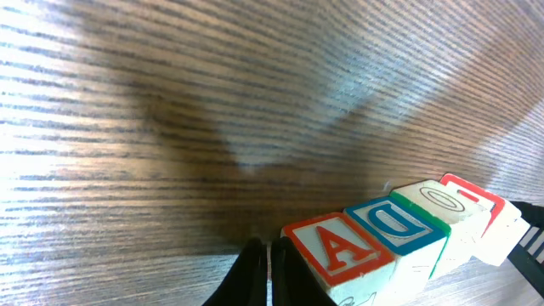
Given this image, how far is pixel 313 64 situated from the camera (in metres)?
0.081

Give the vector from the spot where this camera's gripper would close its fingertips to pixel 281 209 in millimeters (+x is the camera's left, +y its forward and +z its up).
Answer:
(-4, 5, 14)

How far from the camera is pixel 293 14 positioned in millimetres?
72

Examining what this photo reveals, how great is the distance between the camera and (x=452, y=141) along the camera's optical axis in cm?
13.9

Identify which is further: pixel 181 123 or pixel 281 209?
pixel 281 209

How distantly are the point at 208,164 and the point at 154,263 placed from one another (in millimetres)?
36

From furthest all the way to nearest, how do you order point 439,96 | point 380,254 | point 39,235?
point 439,96
point 380,254
point 39,235

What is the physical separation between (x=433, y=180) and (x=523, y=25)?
8.2 cm

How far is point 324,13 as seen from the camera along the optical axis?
7.6cm

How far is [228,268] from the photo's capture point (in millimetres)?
99

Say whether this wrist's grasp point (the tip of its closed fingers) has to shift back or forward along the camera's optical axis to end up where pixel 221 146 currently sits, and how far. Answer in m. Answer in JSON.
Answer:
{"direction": "back", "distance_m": 0.017}

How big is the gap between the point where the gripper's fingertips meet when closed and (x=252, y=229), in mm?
10

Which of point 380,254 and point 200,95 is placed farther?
point 380,254

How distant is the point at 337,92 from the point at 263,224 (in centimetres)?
5.2

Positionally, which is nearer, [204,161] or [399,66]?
[204,161]

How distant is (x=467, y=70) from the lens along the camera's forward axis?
0.120 meters

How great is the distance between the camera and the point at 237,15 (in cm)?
6.6

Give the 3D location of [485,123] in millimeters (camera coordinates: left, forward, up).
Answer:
(-116, 148, 16)

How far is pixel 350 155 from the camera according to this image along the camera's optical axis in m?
0.106

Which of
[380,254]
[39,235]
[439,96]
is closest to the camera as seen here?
[39,235]

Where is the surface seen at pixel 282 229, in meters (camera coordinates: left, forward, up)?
(-0.004, 0.101, -0.028)

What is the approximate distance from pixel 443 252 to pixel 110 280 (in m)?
0.118

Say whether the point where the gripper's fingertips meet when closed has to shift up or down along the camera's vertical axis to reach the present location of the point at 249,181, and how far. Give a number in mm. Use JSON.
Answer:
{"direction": "up", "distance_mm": 25}

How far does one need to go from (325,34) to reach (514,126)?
0.529ft

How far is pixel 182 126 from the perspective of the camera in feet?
0.231

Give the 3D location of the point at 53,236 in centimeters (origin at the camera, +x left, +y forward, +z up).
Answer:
(5.3, 6.7, -2.0)

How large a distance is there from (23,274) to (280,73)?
0.083 m
